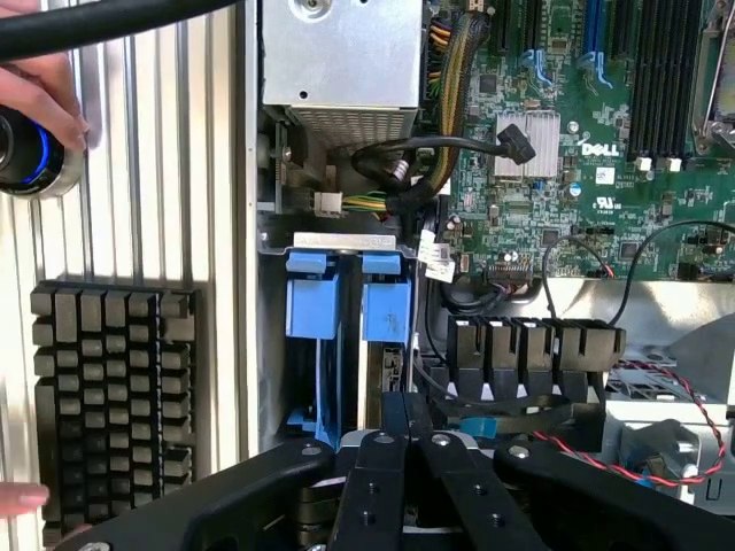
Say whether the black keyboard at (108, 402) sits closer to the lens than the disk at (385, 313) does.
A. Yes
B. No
B
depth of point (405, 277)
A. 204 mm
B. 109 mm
A
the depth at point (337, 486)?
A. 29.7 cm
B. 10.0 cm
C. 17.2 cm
B
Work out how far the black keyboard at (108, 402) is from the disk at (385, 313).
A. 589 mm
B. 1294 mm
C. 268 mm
C
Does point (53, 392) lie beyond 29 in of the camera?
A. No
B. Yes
A
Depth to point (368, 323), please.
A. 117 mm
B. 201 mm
B
